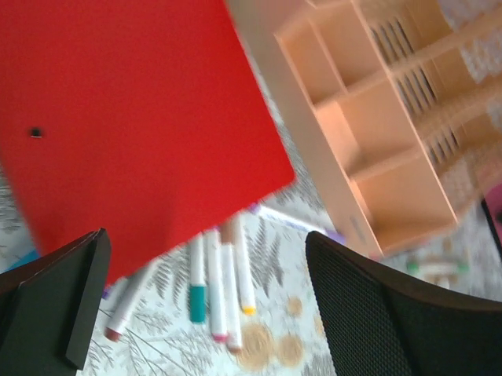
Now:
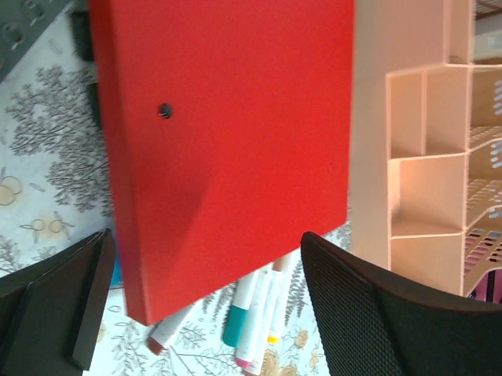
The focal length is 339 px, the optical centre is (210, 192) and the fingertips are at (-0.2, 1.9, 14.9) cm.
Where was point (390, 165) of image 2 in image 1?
[315, 114]
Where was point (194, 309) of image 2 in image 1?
[148, 295]
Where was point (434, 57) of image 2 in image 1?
[298, 5]
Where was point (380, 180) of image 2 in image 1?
[316, 132]
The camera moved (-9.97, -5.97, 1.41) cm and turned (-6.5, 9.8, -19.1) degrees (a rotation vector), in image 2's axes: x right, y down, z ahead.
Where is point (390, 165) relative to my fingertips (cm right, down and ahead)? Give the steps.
In image 1: (315, 114)
Lens distortion: small
With the camera's turn undone = (315, 114) rotated by (6.5, -9.8, 19.1) degrees = (282, 106)
Parallax in x = 282 - 390 = -108 px
Pixels from centre = 282 - 210 = 72 px
Depth = (focal length * move right - pixels from centre * move ahead) / parallax = (339 * (-9.97) - 72 * 1.41) / (-108) = (-3379.83 - 101.52) / (-108) = -3481.35 / (-108) = 32.2 cm
Right of the camera = (x - centre x) * depth / focal length = (390 - 210) * 32.2 / 339 = 17.1 cm
Down from the camera = (y - centre y) * depth / focal length = (165 - 192) * 32.2 / 339 = -2.6 cm
Offset = (right, down, depth) - fingertips = (17.1, -2.6, 32.2) - (-0.2, 1.9, 14.9) = (17.3, -4.5, 17.3) cm
Would the fingertips close on that exact spot? no
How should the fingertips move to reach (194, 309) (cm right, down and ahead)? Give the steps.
In image 1: (148, 295)
Lens distortion: small
With the camera's turn undone = (148, 295) rotated by (6.5, -9.8, 19.1) degrees = (63, 223)
Parallax in x = 63 - 194 = -131 px
Pixels from centre = 63 - 210 = -147 px
Depth = (focal length * move right - pixels from centre * move ahead) / parallax = (339 * (-9.97) - (-147) * 1.41) / (-131) = (-3379.83 - (-207.27)) / (-131) = -3172.56 / (-131) = 24.2 cm
Right of the camera = (x - centre x) * depth / focal length = (194 - 210) * 24.2 / 339 = -1.1 cm
Down from the camera = (y - centre y) * depth / focal length = (309 - 192) * 24.2 / 339 = 8.4 cm
Offset = (right, down, depth) - fingertips = (-1.1, 8.4, 24.2) - (-0.2, 1.9, 14.9) = (-0.9, 6.5, 9.3) cm
Would the fingertips close on that exact spot? no
